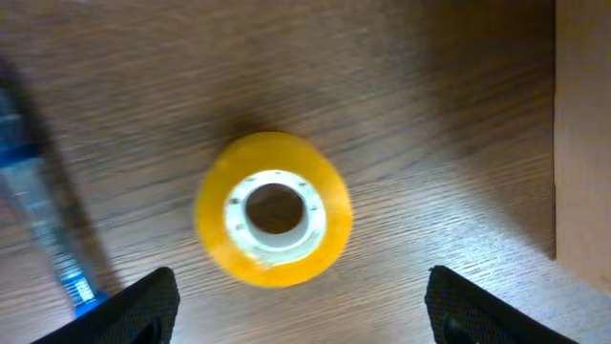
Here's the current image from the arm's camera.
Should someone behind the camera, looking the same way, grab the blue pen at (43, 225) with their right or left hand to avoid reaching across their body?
left

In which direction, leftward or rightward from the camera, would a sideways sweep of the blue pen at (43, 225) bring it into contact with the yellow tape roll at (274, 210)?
rightward

